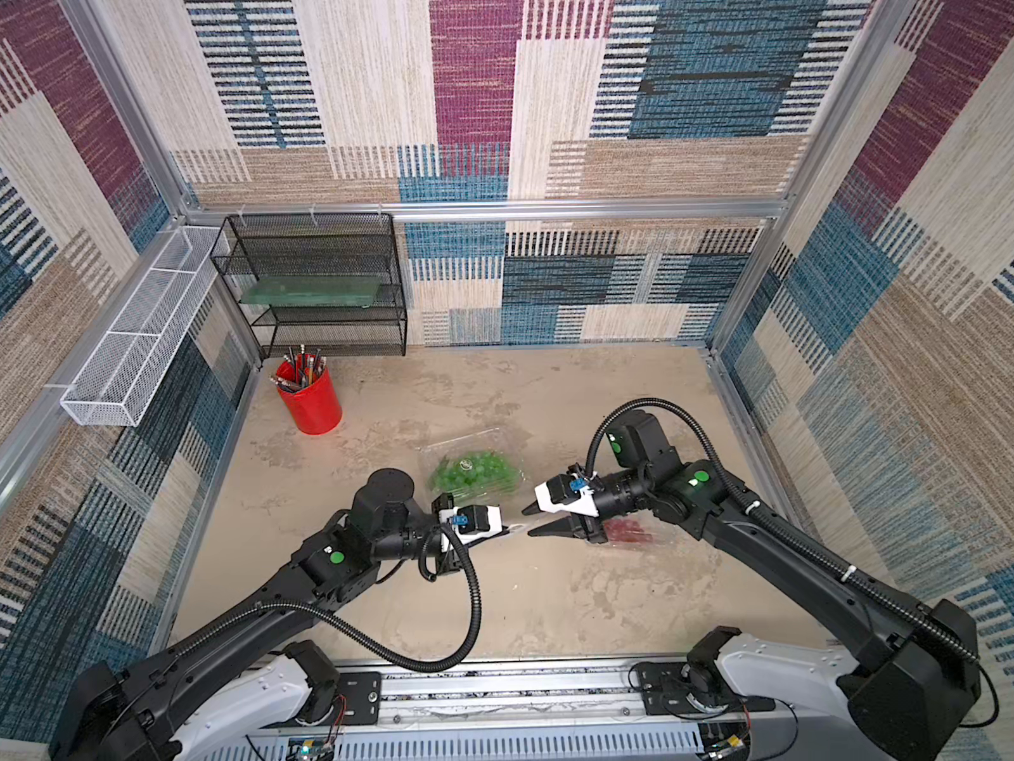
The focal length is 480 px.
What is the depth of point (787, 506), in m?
1.00
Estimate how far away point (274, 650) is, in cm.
50.3
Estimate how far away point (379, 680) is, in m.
0.76
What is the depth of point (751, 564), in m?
0.51
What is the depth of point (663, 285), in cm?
114.1
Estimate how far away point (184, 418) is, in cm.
96.3
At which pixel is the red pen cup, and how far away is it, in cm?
(306, 387), 97.1 cm
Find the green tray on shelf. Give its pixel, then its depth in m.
(277, 291), 1.000 m
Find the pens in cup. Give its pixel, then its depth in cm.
(301, 371), 100.8 cm
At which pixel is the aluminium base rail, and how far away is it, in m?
(584, 709), 0.741 m
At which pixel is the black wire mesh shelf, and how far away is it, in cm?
(299, 280), 109.2 cm
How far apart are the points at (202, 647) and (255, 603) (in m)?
0.06
